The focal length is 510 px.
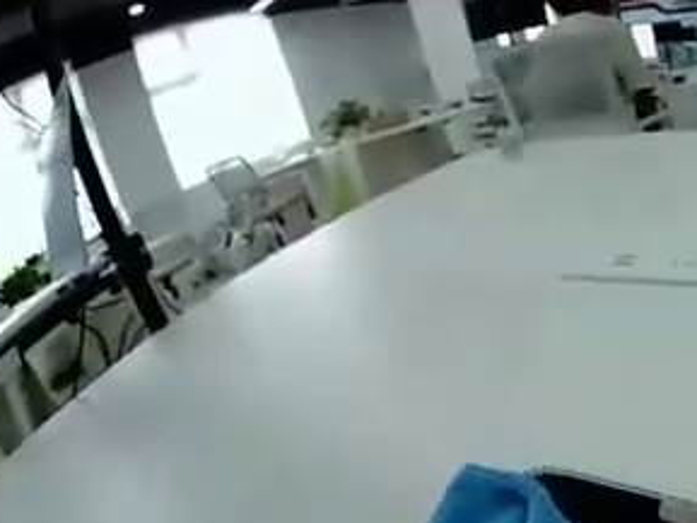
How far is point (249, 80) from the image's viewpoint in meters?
5.08

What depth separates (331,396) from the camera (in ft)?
0.90

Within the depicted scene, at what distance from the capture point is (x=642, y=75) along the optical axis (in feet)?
4.98

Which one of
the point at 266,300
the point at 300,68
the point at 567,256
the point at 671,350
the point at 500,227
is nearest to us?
the point at 671,350

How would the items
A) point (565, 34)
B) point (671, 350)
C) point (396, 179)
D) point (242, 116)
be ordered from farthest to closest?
1. point (242, 116)
2. point (396, 179)
3. point (565, 34)
4. point (671, 350)

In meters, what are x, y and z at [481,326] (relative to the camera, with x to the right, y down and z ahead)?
(0.077, 0.037, 0.286)

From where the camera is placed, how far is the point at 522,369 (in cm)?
22.9

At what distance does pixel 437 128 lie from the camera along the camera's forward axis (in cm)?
411.6

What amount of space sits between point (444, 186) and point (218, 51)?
16.108 feet

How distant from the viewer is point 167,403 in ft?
1.20

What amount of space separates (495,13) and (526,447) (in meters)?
3.87

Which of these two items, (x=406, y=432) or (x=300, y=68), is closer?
(x=406, y=432)

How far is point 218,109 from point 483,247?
4.95m

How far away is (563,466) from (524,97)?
5.724 feet

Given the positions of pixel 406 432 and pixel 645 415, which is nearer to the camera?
pixel 645 415

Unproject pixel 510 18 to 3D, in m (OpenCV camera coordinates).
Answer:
(1.035, -1.849, 3.305)

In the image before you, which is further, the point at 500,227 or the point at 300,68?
the point at 300,68

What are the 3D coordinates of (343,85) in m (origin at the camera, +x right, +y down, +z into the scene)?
(-0.132, -2.051, 5.672)

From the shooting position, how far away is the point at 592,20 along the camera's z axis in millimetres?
1503

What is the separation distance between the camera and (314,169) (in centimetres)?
414.6

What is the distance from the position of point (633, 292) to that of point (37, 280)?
104.83 inches

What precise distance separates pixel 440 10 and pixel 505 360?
6.30m

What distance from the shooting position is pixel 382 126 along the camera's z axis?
403.6 centimetres
